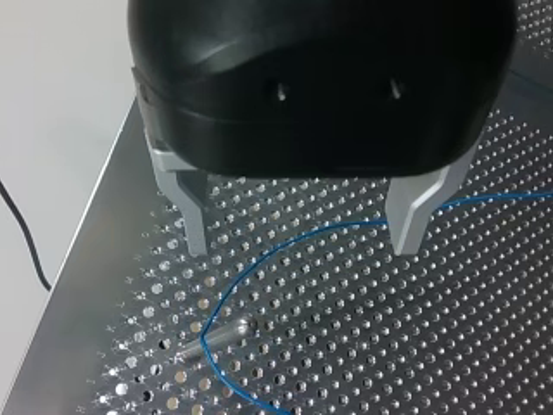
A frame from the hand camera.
Is the slim metal post at pixel [223, 336] less than 26 centimeters from the camera? Return JSON. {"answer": false}
Is the desk at pixel [495, 344] less than 80 centimeters from the camera? Return JSON. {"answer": true}
Is point [514, 237] less than 100 centimeters from the camera? Return JSON. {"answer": true}
